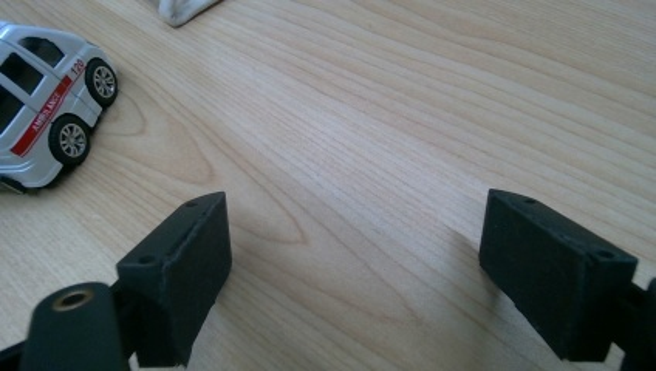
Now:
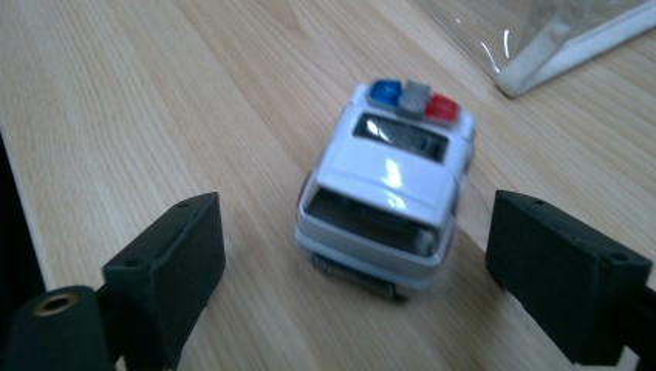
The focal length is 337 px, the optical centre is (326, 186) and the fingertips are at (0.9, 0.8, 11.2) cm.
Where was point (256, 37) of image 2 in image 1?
out of view
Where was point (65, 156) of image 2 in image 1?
out of view
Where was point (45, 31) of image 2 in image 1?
out of view
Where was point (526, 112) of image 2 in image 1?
[188, 34]
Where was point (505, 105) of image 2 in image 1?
[169, 33]
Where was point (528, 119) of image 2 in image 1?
[188, 39]
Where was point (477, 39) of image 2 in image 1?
out of view
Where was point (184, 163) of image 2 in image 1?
out of view
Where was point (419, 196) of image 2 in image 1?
out of view
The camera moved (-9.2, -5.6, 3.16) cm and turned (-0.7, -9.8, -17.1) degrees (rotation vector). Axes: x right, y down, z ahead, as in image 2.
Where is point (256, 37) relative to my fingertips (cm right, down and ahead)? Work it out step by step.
Match in image 1: out of view, so can't triangulate
Estimated depth ≈ 15.1 cm
Right of the camera = (x - centre x) * depth / focal length = (256 - 326) * 15.1 / 337 = -3.1 cm
Down from the camera = (y - centre y) * depth / focal length = (37 - 186) * 15.1 / 337 = -6.7 cm
Offset = (right, down, depth) - fingertips = (-3.1, -6.7, 15.1) - (0.9, 0.8, 11.2) = (-4.0, -7.5, 3.9) cm
If I closed now, would that point be between the fingertips? no
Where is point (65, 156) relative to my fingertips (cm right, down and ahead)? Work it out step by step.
Match in image 1: out of view, so can't triangulate
Estimated depth ≈ 12.1 cm
Right of the camera = (x - centre x) * depth / focal length = (65 - 326) * 12.1 / 337 = -9.4 cm
Down from the camera = (y - centre y) * depth / focal length = (156 - 186) * 12.1 / 337 = -1.1 cm
Offset = (right, down, depth) - fingertips = (-9.4, -1.1, 12.1) - (0.9, 0.8, 11.2) = (-10.3, -1.9, 0.9) cm
If I closed now, would that point be between the fingertips? no
